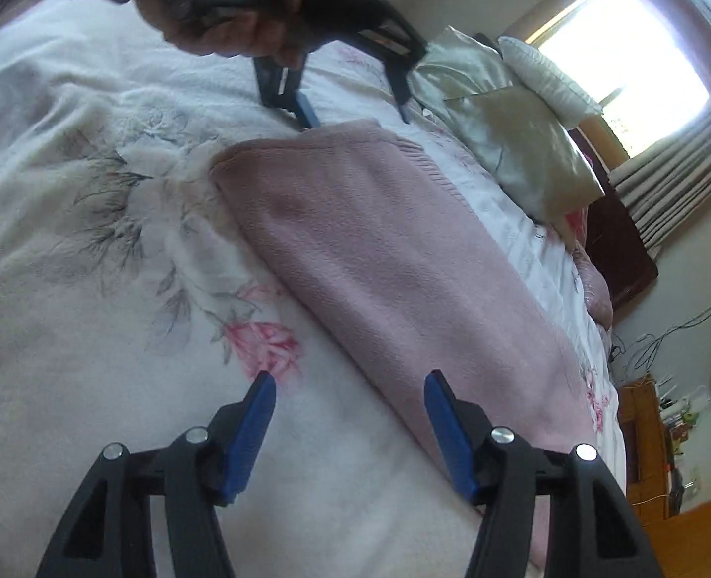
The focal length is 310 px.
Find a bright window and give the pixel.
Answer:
(626,71)

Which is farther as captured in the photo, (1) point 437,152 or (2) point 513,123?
(2) point 513,123

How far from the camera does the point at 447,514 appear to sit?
5.34 inches

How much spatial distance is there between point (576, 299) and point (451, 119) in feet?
2.042

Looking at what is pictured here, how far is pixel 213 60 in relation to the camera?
22.6 cm

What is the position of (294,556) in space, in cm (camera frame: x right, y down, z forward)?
(-2.5, 10.9, 8.6)

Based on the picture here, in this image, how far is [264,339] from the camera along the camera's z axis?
0.135 meters

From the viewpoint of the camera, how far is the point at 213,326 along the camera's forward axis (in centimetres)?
12.3

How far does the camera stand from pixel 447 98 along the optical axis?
0.708 m

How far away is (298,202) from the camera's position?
0.195 m

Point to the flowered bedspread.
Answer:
[75, 299]

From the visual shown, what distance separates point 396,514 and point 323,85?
17.84 inches

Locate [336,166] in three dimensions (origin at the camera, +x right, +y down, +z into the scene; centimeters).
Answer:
(-1.5, -10.0, 23.5)

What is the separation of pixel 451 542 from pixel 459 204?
32.6 cm

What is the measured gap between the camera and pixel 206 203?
0.495 feet

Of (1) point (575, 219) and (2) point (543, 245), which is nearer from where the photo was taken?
(2) point (543, 245)

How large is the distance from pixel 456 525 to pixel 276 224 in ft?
0.703

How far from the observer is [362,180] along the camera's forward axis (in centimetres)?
24.7
